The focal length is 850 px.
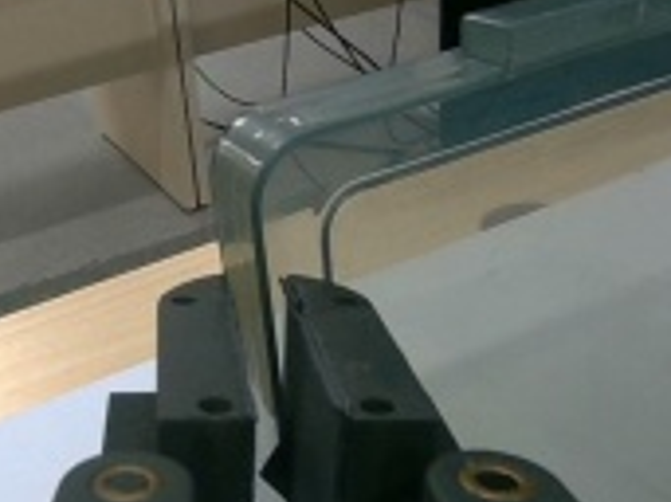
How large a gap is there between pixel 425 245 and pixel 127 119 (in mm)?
1974

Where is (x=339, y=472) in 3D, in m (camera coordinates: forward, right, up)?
(0.078, 0.000, -0.020)

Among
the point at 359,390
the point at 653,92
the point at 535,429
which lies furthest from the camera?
the point at 535,429

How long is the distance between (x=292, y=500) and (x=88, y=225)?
1822 millimetres

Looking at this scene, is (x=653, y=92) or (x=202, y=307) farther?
(x=653, y=92)

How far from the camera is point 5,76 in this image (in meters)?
1.496

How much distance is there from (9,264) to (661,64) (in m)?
1.721

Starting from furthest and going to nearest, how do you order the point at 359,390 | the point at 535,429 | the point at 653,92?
1. the point at 535,429
2. the point at 653,92
3. the point at 359,390

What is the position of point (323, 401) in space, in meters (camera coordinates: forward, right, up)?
(0.081, -0.001, -0.014)

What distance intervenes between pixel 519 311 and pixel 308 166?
75 mm

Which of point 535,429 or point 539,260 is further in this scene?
point 535,429

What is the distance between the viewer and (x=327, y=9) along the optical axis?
5.881 feet

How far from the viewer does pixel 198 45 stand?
1675mm

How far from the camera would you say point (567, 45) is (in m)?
0.122

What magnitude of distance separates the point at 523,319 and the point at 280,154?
0.083m

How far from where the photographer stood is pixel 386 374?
3.31 inches

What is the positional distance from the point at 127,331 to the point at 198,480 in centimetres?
30.9

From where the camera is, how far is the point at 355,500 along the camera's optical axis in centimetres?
7.8

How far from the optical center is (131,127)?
6.599ft

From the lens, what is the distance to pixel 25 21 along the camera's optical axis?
57.96 inches

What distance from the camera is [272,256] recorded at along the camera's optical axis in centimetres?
10.9

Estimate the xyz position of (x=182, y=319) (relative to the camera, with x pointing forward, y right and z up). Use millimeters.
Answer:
(97, -18, -8)

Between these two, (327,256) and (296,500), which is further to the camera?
(327,256)
